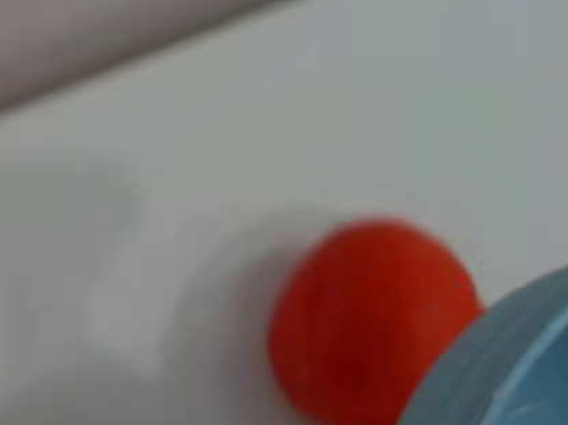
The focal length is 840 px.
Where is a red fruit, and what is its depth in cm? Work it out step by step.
Pixel: (381, 296)
Opposite edges: (301, 411), (429, 235)
Size in pixels = sqrt((429 - 301)^2 + (411 - 235)^2) = 218 px
True size: about 8.1 cm
Depth = focal length * true size / size in pixels = 840 * 8.1 / 218 = 31.2 cm
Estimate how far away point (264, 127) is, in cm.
38.8
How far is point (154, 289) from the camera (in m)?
0.346
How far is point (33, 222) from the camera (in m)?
0.354
